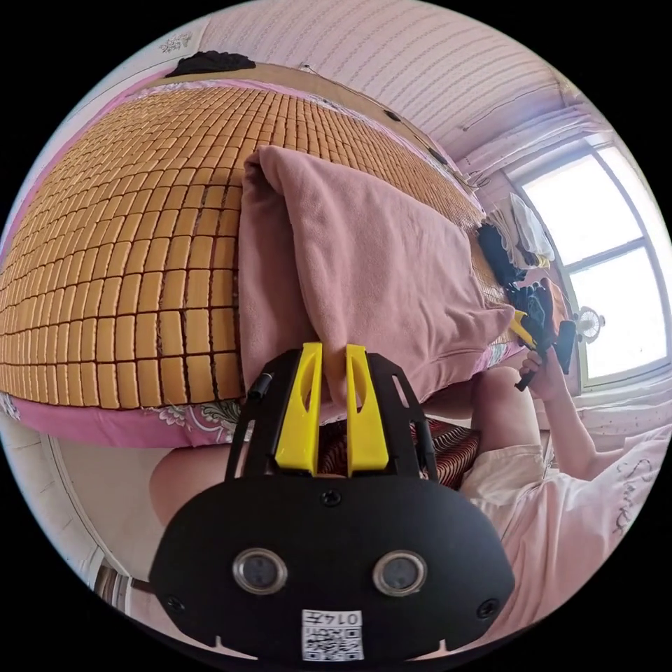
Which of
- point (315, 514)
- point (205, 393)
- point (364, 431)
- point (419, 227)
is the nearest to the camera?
point (315, 514)

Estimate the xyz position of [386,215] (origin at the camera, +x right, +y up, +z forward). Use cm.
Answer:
(6.8, 17.7, 23.5)

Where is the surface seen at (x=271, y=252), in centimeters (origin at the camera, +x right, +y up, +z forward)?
(-6.6, 9.1, 17.8)

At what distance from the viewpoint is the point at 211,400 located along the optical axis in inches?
5.67

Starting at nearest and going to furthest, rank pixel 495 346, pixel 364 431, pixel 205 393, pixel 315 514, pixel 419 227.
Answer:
pixel 315 514, pixel 364 431, pixel 205 393, pixel 419 227, pixel 495 346

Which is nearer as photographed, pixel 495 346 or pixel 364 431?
pixel 364 431

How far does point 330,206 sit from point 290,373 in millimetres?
193

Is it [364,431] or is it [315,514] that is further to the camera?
[364,431]

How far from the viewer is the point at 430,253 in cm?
28.7

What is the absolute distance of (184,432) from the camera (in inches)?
5.58

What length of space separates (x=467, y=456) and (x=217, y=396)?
43.9 centimetres

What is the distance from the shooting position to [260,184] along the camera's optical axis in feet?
0.59

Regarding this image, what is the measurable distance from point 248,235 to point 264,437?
19.0cm

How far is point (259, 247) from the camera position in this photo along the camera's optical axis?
6.86 inches

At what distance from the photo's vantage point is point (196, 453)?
0.15 m

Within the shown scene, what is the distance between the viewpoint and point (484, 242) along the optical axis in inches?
24.76

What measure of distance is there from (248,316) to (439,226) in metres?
0.38

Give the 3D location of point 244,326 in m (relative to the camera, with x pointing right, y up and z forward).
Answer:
(-0.080, 0.015, 0.158)

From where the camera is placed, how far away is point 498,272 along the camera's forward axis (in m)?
0.63

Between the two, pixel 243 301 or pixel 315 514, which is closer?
pixel 315 514

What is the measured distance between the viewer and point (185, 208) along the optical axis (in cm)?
14.9

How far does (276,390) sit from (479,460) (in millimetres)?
422

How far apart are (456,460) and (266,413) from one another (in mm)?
383
